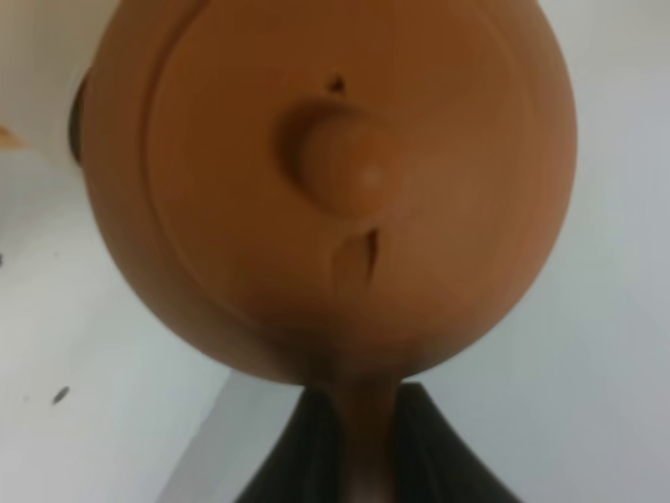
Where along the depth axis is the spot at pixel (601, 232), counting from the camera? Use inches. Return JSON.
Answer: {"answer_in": 16.4}
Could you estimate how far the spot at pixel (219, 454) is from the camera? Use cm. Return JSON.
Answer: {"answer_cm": 54.2}
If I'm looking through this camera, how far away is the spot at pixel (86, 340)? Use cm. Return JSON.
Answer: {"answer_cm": 29.0}
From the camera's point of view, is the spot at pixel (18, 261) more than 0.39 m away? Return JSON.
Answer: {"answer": false}
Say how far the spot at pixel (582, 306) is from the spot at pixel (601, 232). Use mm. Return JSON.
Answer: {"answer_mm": 52}
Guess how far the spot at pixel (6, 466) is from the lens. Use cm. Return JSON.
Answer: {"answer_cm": 29.6}
